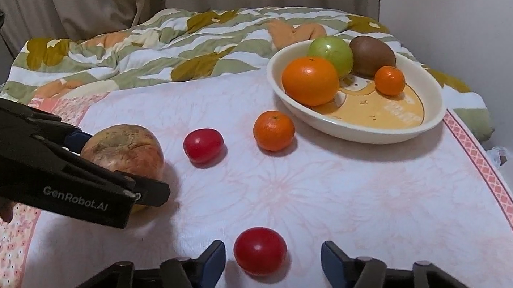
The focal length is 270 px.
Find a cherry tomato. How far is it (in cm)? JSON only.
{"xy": [261, 250], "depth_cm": 15.7}
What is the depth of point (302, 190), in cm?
21.2
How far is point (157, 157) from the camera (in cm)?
18.1
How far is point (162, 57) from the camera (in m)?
0.74
